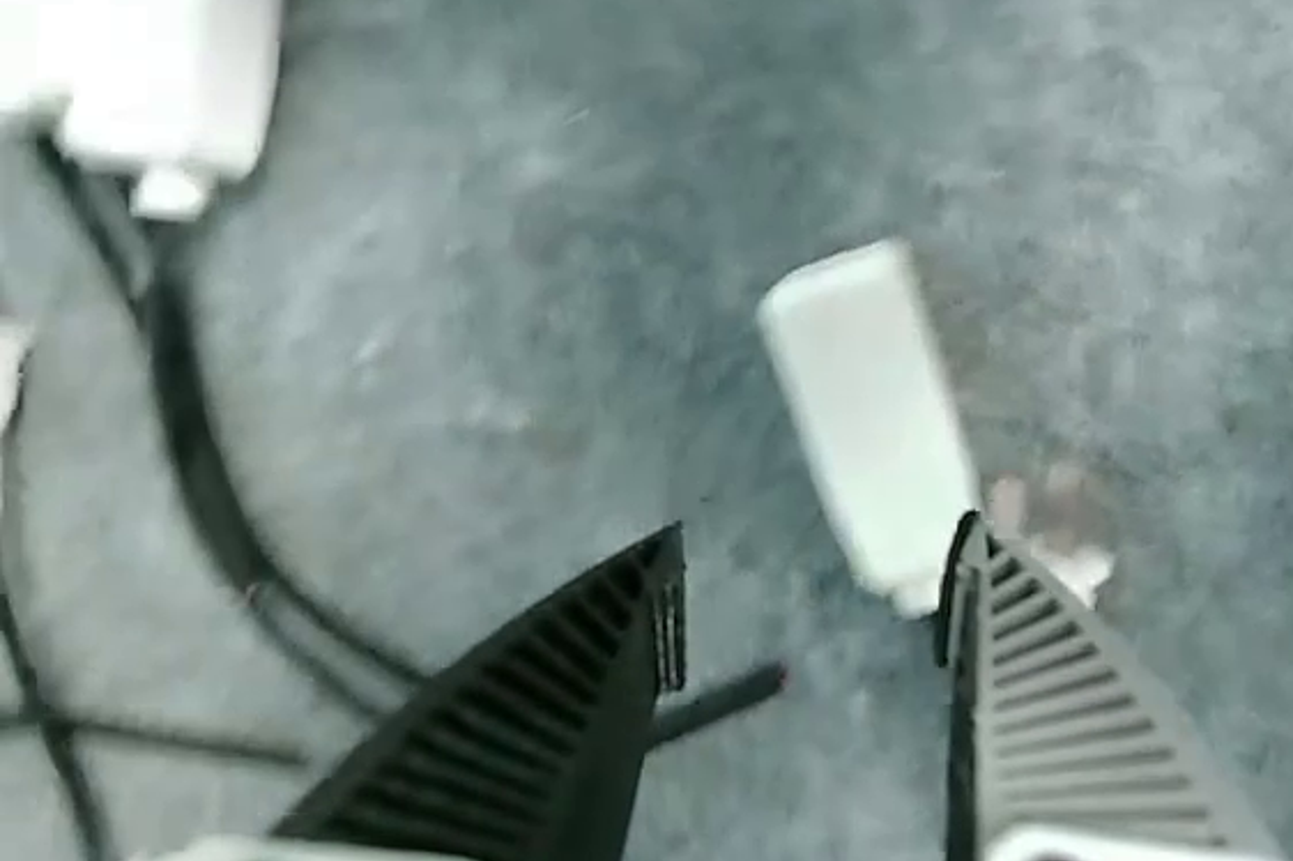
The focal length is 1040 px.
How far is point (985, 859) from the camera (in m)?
0.075
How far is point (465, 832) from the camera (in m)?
0.083
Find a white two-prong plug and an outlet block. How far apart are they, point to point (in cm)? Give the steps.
White two-prong plug: at (861, 422), depth ≈ 17.1 cm
Outlet block: at (155, 12), depth ≈ 17.8 cm
Gap in the image plane ≈ 13.8 cm
Depth gap = 17.8 - 17.1 = 0.7 cm
Total distance = √(gap in the image plane² + depth gap²) = √(13.8² + 0.7²) = 13.8 cm
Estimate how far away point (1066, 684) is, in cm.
9.5
